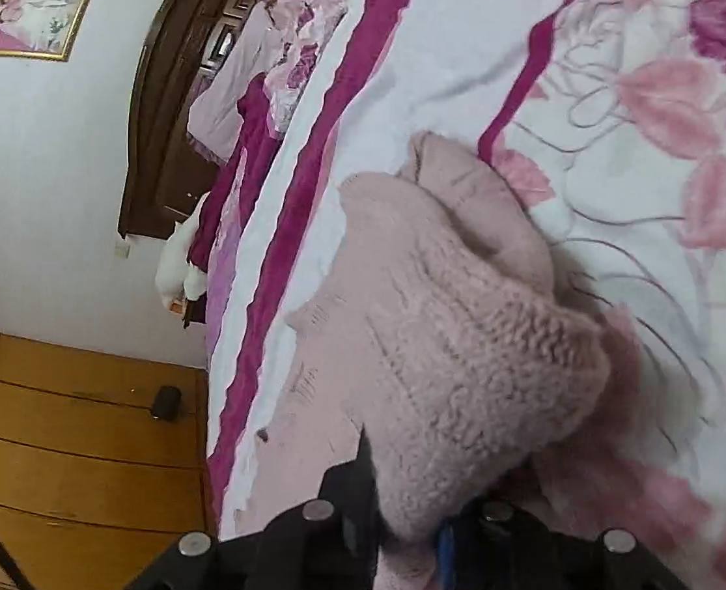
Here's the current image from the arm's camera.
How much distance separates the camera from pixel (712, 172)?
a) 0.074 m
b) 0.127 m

a

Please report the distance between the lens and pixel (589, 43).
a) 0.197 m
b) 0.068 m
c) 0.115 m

c

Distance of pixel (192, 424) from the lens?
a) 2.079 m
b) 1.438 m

a

